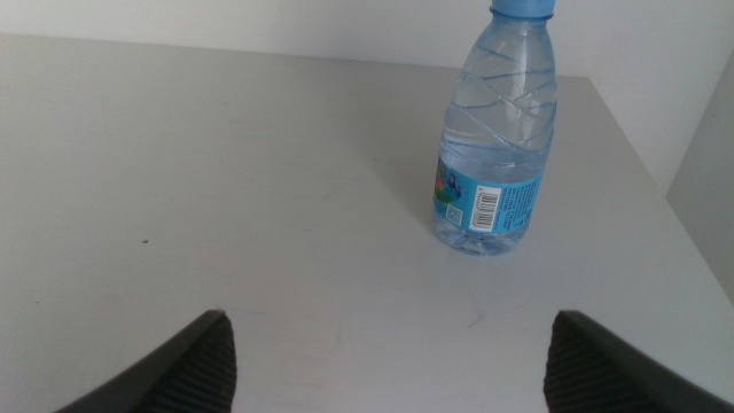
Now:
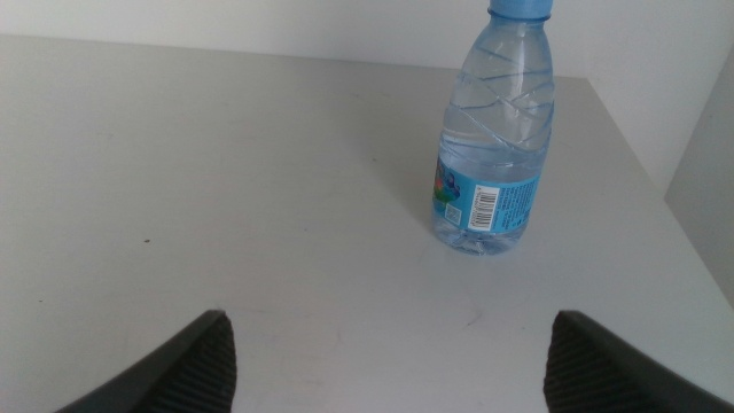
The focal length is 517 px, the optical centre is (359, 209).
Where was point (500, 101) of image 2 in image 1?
[502, 101]
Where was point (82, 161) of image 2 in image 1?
[80, 160]
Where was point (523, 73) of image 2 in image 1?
[525, 73]
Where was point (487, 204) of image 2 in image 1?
[489, 205]
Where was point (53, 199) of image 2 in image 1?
[51, 198]
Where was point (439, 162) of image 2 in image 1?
[440, 162]
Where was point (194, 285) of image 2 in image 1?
[193, 286]
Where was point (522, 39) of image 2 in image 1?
[524, 38]
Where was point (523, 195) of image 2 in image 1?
[525, 195]
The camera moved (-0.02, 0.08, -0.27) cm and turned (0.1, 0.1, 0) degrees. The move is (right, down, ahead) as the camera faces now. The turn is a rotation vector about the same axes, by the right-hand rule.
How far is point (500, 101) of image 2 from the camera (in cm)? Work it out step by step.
Match in image 1: (502, 101)
Lens distortion: small
Without the rotation = (502, 101) rotated by (-0.1, -0.1, 0) degrees = (501, 102)
Shift in x = 501 - 500 = 1 px, too small to triangulate
Depth by eye ~ 27.7 cm
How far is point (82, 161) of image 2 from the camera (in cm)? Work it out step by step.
Match in image 1: (80, 160)
Lens distortion: small
Without the rotation = (80, 160) rotated by (-0.1, -0.1, 0) degrees = (79, 161)
Shift in x = 79 - 82 = -3 px, too small to triangulate
Depth by eye ~ 41.9 cm
